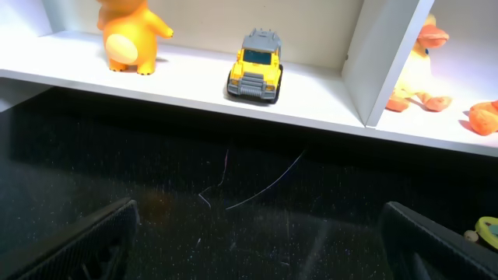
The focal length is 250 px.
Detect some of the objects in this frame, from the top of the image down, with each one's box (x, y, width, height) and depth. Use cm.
1. orange toy figurine: [97, 0, 77, 75]; 30.7 cm
2. yellow plush duck: [386, 14, 65, 98]; 32.4 cm
3. yellow toy truck: [227, 29, 56, 75]; 28.0 cm
4. orange plush toy: [469, 100, 29, 35]; 29.6 cm

